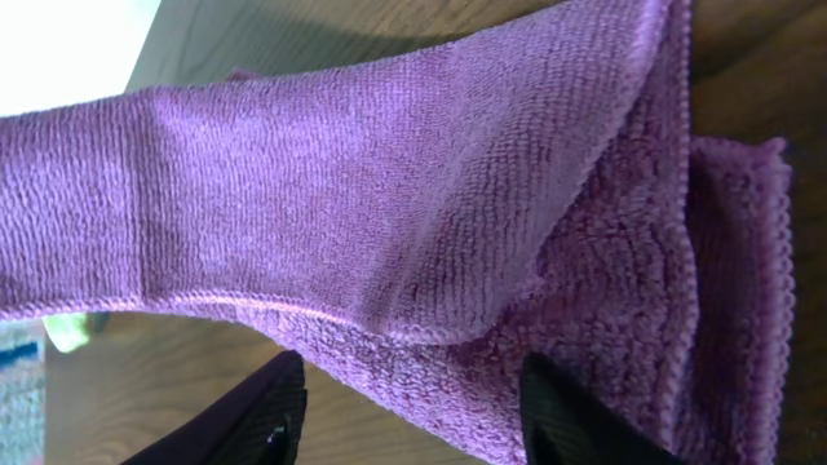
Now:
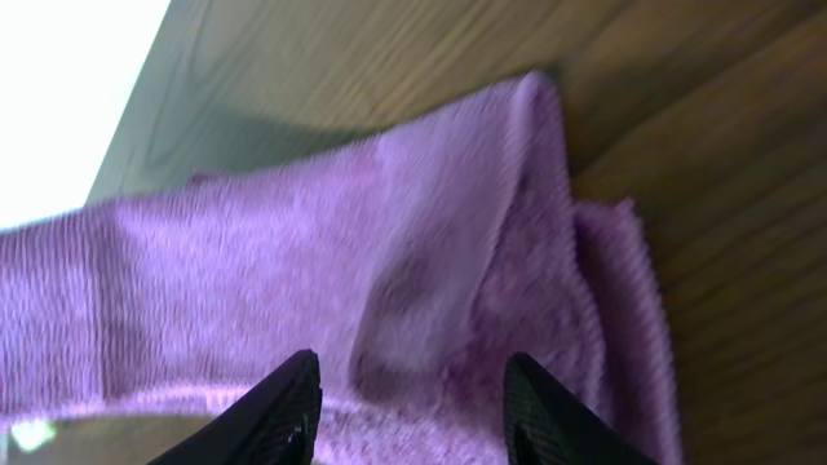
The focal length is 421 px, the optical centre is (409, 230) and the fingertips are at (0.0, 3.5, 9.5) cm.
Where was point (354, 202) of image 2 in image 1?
[416, 117]
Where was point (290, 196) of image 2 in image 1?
[343, 105]
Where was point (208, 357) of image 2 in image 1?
[246, 268]
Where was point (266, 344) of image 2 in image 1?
[307, 262]
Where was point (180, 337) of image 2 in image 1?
[217, 245]
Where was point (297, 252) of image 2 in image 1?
[347, 167]
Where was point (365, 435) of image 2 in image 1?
[409, 368]
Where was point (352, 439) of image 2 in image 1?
[395, 369]
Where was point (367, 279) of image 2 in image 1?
[425, 204]
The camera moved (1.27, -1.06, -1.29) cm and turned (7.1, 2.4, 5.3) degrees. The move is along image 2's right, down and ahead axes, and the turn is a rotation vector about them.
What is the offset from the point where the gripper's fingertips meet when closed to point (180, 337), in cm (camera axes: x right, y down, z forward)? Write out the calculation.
In image 1: (217, 245)
Lens distortion: small
Without the rotation = (217, 245) rotated by (-7.1, -2.4, -5.3) degrees = (197, 318)
Parallax in y = 318 - 337 = -19 px
Pixels from centre = 318 - 230 = 88 px
Depth = (focal length * move down - pixels from centre * move ahead) / parallax = (421 * (-1.06) - 88 * (-1.29)) / (-19) = (-446.26 - (-113.52)) / (-19) = -332.74 / (-19) = 17.5 cm
Right of the camera = (x - centre x) * depth / focal length = (180 - 409) * 17.5 / 421 = -9.5 cm
Down from the camera = (y - centre y) * depth / focal length = (337 - 230) * 17.5 / 421 = 4.4 cm
From the fingertips = (right, down, depth) - fingertips = (-9.5, 4.4, 17.5) - (0.0, 3.5, 9.5) = (-9.5, 0.9, 8.0) cm
Is that point where the fingertips would close? no
